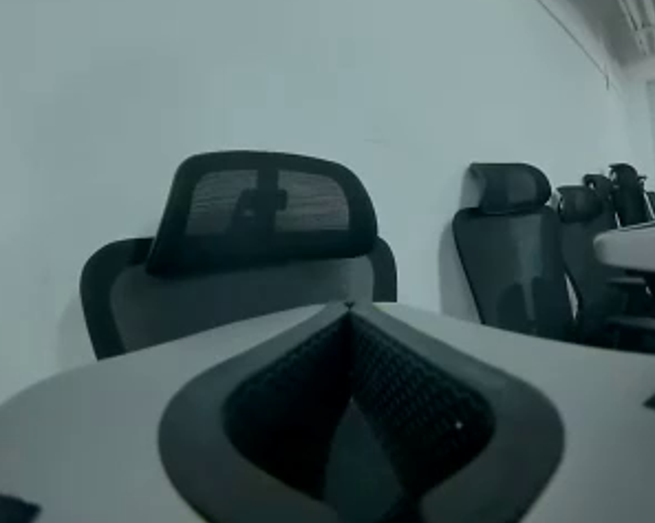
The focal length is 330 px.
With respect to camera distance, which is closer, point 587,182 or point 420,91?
point 420,91

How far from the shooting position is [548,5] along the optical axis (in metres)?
1.331

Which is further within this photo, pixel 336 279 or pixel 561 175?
pixel 561 175

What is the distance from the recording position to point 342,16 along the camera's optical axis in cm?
62.3

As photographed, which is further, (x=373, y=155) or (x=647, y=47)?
(x=647, y=47)

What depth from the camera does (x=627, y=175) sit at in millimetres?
1845

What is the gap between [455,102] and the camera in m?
0.892

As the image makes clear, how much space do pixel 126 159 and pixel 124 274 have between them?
0.178 metres

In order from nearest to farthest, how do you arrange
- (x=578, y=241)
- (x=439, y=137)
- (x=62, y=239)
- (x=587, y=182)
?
(x=62, y=239)
(x=439, y=137)
(x=578, y=241)
(x=587, y=182)

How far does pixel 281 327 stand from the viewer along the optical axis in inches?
4.16

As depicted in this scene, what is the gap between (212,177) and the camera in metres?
0.440

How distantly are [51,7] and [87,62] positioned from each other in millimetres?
114

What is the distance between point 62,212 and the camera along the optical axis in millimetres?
431

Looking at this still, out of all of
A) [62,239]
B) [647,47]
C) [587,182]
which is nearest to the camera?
[62,239]

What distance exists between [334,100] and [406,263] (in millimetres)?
448

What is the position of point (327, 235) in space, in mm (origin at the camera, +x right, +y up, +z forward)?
(0, 42, 552)

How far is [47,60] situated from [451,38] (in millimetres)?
1062

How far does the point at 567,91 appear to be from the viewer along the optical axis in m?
1.521

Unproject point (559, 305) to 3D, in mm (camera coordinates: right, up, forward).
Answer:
(756, -192, 1022)

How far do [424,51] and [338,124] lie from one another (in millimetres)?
406

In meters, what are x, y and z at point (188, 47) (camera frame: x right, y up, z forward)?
(-0.250, 0.350, 0.468)

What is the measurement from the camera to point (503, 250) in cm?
94.8

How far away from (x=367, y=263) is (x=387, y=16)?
636mm
